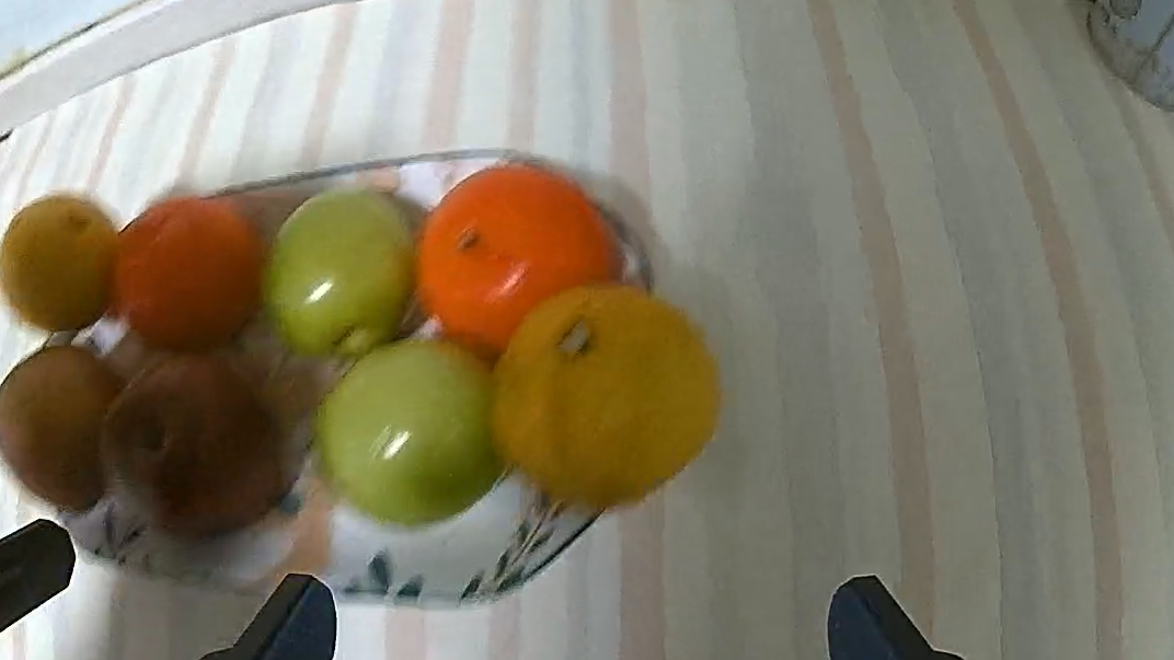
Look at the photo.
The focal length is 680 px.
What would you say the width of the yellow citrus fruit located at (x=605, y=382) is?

51 mm

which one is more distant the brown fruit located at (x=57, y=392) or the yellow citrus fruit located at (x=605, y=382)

the brown fruit

